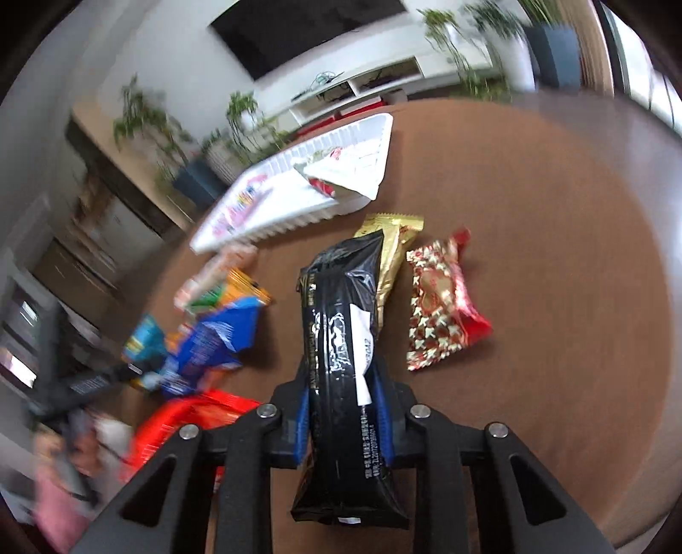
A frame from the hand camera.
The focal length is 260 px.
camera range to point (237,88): 152.1 cm
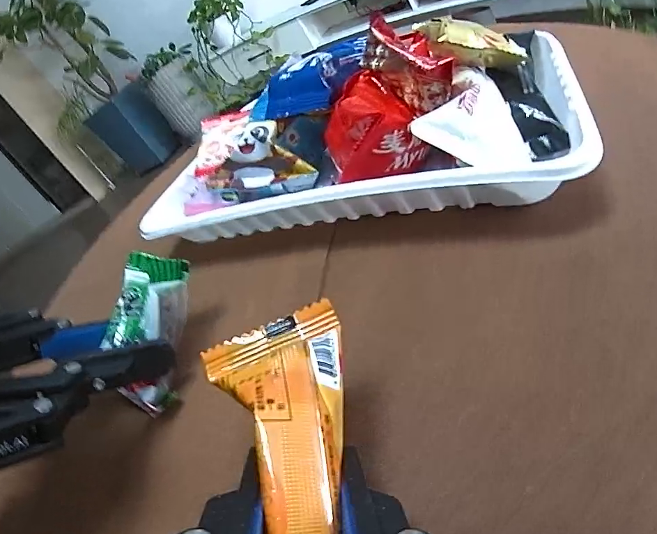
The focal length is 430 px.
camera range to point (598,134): 15.5 cm
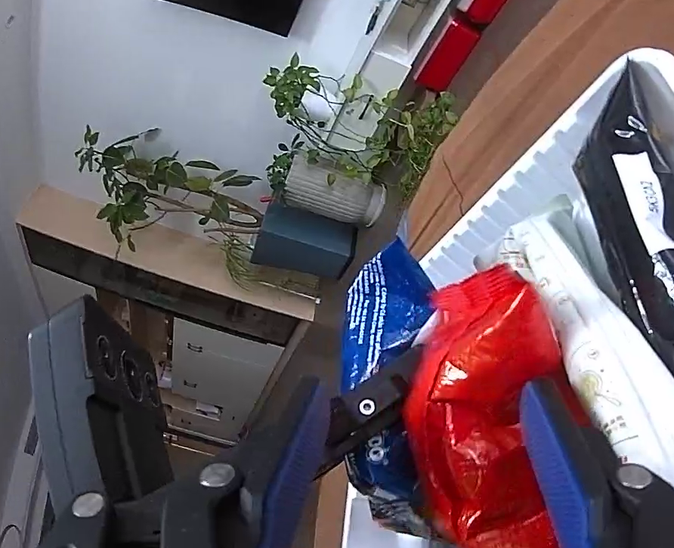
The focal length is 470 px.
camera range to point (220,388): 405.4 cm
